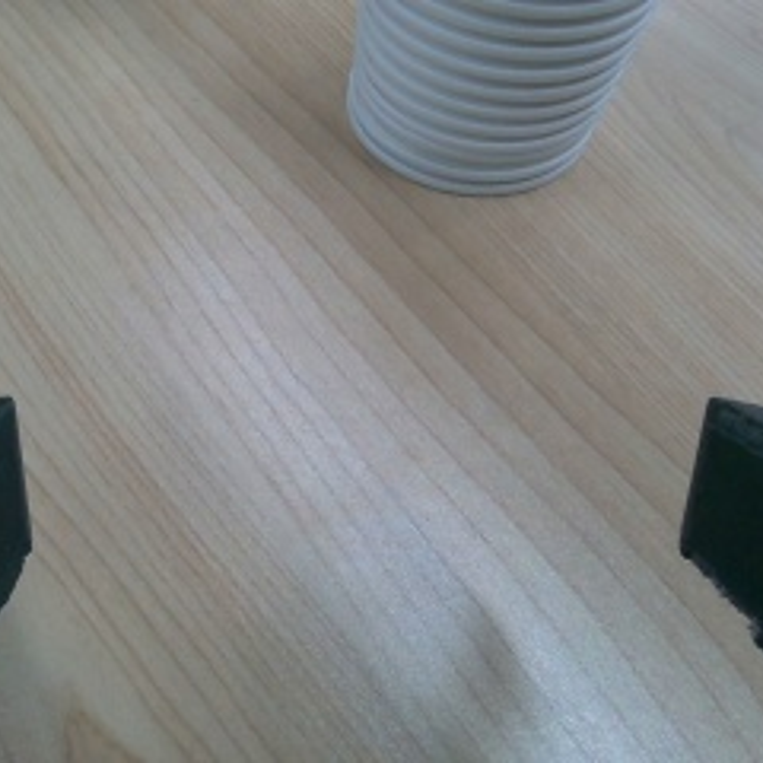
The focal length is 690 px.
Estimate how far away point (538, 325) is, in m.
0.172
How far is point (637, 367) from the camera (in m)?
0.166
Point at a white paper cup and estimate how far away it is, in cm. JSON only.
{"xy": [488, 74], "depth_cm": 16.0}
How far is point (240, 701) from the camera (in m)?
0.128
